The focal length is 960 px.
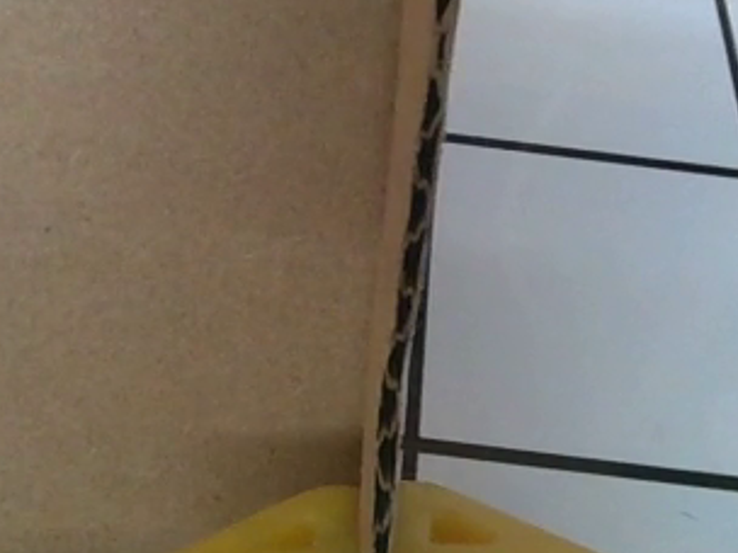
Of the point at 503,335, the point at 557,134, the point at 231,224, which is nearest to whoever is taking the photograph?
the point at 231,224

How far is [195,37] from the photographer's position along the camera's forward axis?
0.390ft

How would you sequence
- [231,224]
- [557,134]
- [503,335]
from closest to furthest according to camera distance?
[231,224]
[503,335]
[557,134]

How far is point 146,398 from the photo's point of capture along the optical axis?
0.122 meters

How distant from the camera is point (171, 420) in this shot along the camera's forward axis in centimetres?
12.2

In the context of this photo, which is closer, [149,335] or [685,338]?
[149,335]

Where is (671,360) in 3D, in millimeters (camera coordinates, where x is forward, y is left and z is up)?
(252, -78, -21)

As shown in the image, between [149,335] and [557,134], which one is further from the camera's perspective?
[557,134]

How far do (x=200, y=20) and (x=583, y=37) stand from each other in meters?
0.227

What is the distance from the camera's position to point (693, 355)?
25.3cm

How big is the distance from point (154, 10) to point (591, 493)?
0.526 feet

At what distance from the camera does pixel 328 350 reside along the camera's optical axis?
121 millimetres

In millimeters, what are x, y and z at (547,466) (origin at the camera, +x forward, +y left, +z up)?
(233, -42, -45)

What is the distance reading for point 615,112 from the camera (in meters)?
0.301

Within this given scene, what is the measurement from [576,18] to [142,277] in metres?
0.244

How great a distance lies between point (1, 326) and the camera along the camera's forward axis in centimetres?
12.1

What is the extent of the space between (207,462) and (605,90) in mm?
224

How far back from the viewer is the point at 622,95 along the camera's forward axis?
305 millimetres

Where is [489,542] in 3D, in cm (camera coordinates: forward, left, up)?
(7.9, -1.0, -2.1)

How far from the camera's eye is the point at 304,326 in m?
0.121

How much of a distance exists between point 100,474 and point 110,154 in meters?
0.040
